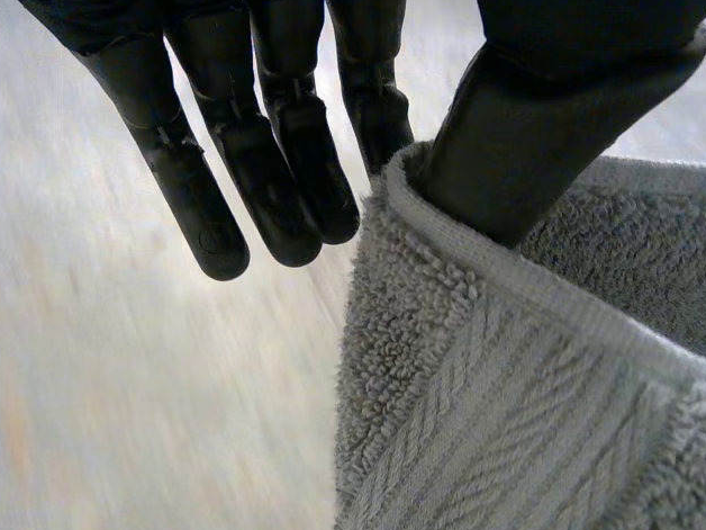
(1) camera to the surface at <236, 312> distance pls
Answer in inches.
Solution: 19.6 in
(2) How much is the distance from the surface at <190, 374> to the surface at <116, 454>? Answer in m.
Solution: 0.098 m
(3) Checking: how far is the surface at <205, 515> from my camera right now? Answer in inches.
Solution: 16.1 in
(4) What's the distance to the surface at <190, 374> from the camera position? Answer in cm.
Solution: 46.4 cm
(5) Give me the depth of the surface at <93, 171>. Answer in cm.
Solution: 54.1 cm
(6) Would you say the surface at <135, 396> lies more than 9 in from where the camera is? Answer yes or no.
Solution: yes
